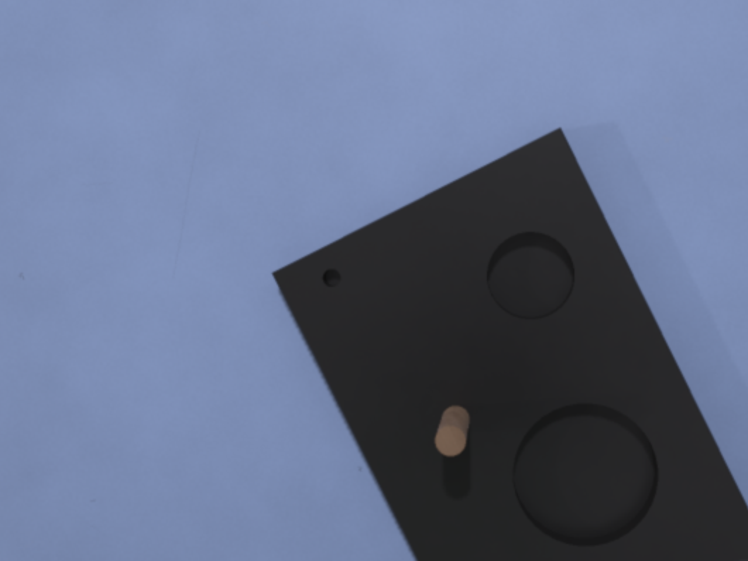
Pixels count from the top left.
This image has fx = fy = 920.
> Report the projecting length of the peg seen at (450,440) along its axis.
0.9 in.
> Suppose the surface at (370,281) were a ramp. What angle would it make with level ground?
0°.
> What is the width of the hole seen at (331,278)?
0.2 in.
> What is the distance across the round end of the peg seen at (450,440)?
0.3 in.
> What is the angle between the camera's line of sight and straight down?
9°.
